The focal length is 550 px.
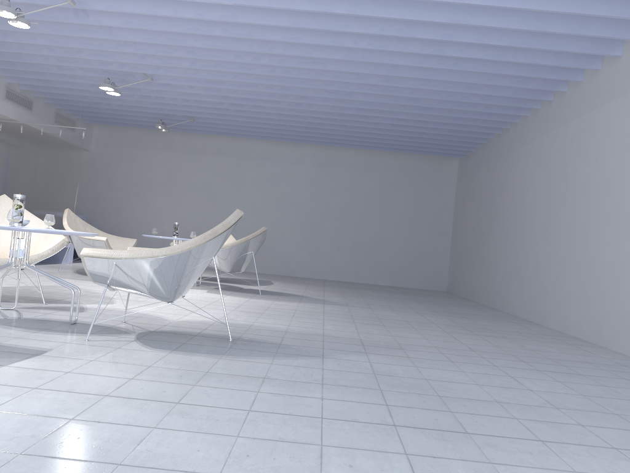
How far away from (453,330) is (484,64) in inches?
104

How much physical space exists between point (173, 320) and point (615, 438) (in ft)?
8.71

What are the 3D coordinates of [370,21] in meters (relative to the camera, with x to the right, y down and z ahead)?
(0.48, -1.84, 4.69)

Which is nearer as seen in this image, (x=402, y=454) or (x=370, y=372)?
(x=402, y=454)

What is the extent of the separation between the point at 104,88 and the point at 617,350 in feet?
19.9

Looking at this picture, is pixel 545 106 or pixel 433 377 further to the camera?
pixel 545 106

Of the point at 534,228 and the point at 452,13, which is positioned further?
the point at 534,228

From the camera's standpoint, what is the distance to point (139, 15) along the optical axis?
5.08 metres

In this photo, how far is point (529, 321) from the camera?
5966 mm

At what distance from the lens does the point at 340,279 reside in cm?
1033

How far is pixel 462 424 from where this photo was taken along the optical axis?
6.42 feet

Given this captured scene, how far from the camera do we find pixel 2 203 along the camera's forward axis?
420 cm

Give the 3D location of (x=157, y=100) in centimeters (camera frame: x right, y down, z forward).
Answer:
(-227, -197, 789)

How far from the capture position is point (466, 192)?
9.53 m

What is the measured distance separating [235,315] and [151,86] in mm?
4239

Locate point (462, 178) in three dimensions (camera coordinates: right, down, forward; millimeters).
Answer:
(2673, -1055, 9896)

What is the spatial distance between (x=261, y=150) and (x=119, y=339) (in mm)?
7853

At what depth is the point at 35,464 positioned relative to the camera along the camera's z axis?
131cm

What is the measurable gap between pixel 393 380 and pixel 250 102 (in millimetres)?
5707

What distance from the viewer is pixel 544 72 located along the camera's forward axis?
5.35 metres

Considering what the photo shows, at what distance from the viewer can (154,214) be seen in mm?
10419

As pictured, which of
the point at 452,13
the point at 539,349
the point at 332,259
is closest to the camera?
the point at 539,349

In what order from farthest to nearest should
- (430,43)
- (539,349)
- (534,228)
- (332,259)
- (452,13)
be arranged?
(332,259) → (534,228) → (430,43) → (452,13) → (539,349)
